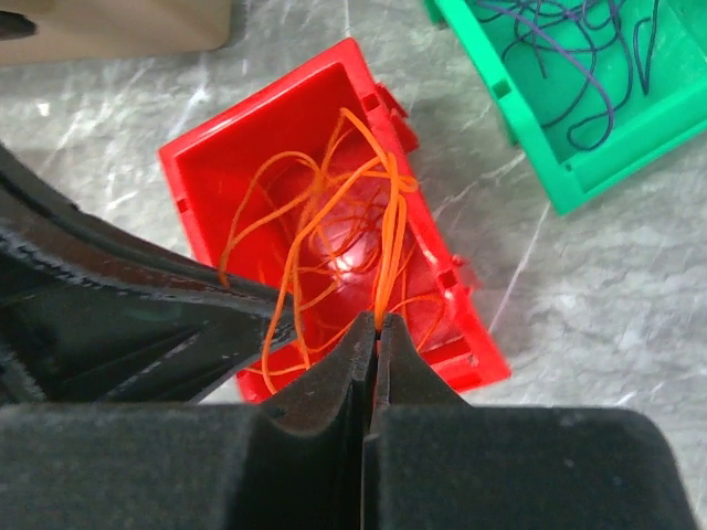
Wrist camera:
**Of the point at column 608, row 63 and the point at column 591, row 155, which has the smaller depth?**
point at column 591, row 155

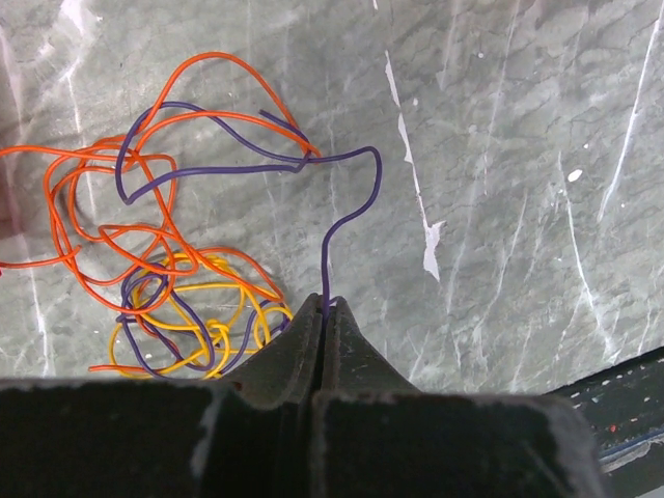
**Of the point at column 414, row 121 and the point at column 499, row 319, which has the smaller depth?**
point at column 414, row 121

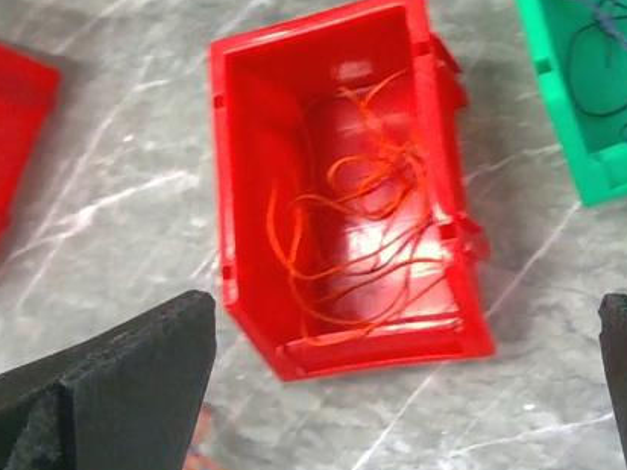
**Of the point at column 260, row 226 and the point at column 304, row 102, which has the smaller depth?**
point at column 260, row 226

